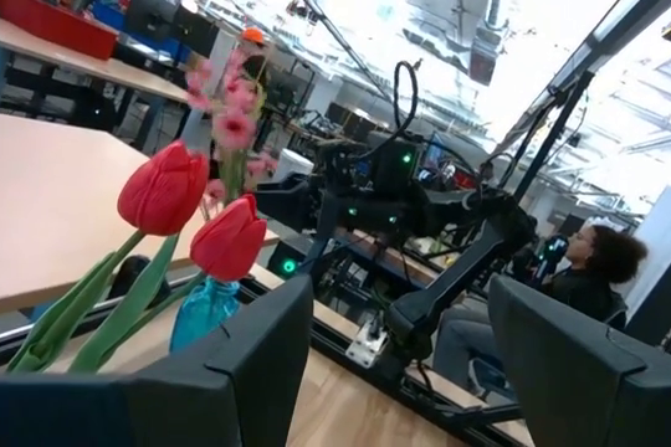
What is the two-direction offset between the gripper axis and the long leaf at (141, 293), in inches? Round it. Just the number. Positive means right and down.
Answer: -5, 2
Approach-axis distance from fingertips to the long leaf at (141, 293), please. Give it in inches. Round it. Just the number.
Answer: 4
